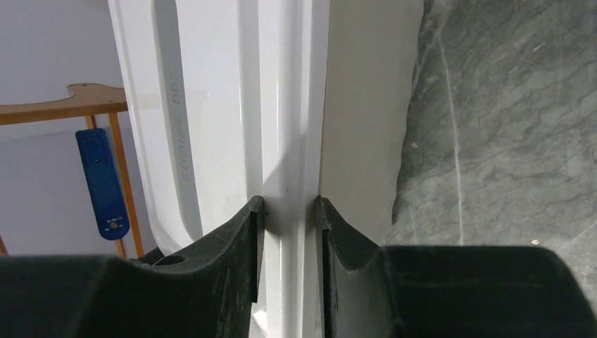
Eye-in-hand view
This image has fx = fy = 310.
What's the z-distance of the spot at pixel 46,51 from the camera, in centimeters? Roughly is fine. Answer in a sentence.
The spot at pixel 46,51 appears at a camera distance of 46 cm.

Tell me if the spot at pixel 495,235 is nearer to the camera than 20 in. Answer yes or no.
Yes

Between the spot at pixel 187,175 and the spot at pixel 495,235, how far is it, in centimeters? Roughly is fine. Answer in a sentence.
Taking depth into account, the spot at pixel 495,235 and the spot at pixel 187,175 are 23 cm apart.

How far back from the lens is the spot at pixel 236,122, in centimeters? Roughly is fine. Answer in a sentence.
In this image, the depth of the spot at pixel 236,122 is roughly 15 cm.

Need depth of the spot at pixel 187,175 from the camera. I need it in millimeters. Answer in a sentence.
Measured from the camera, the spot at pixel 187,175 is 218 mm away.

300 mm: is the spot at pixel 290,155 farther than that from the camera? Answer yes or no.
No

